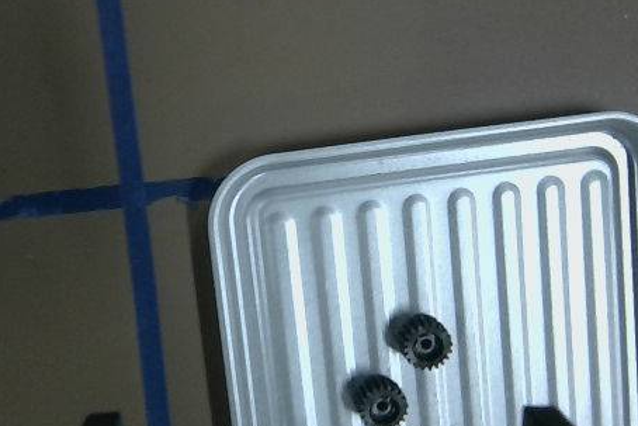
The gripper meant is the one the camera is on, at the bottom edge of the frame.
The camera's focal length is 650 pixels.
### quick one: wrist camera frame, up or down for the fingers to point at the ribbed metal tray at pixel (524, 234)
Tell me briefly.
Up, as the camera sees it.

### How far away along the pointing direction is the small dark gear at pixel (377, 398) from the gripper fingertips (cm)? Tell me briefly.
12.3 cm or so.

### how far forward along the tool axis is the ribbed metal tray at pixel (524, 234) relative to the finger tips
Use cm. Tell me briefly.
Still 13.5 cm.

### how far is the ribbed metal tray at pixel (524, 234) off the gripper centerline, left or right (cm)? Answer in a sentence.
It's 10.1 cm right.

